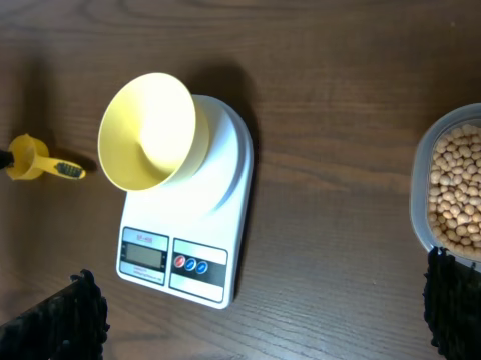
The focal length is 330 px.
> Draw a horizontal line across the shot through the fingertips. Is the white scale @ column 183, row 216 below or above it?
above
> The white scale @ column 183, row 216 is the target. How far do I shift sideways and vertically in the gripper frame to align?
7.5 centimetres to the left, 10.9 centimetres down
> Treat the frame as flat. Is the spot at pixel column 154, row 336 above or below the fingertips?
below
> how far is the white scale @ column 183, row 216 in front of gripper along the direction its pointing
22.5 centimetres
